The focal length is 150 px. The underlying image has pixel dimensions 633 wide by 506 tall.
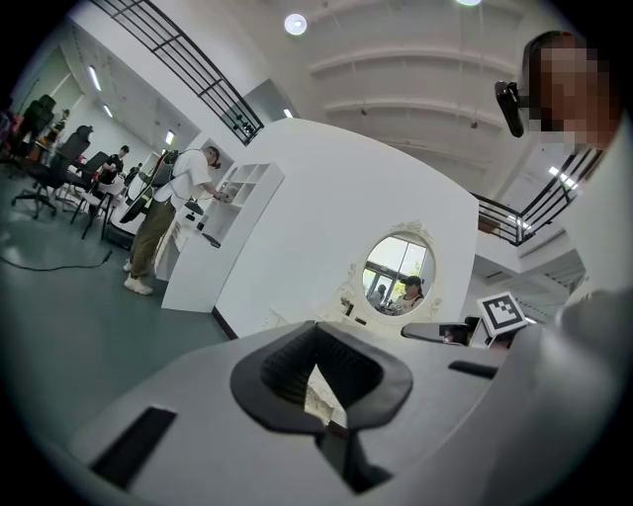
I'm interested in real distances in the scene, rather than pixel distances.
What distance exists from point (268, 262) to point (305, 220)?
0.519 meters

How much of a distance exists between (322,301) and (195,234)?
1.486 metres

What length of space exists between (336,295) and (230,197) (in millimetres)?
1782

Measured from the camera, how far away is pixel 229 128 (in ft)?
8.042

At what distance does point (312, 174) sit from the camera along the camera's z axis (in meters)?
1.570

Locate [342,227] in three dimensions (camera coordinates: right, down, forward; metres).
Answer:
(0.218, -0.183, 1.172)

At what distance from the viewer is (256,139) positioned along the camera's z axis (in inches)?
114.22

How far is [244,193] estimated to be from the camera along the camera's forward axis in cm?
161.9

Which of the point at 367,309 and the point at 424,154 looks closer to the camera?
the point at 367,309

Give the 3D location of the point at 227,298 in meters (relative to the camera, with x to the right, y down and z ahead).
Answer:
(-0.944, 0.524, 1.441)

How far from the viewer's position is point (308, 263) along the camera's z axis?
1185 mm

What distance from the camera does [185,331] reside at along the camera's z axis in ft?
3.151

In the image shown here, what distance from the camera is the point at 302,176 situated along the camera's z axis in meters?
1.629

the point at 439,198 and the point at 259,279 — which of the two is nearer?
the point at 439,198

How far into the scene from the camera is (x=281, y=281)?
123.1 centimetres

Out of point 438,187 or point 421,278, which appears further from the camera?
point 438,187

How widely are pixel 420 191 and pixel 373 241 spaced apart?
1.983 ft
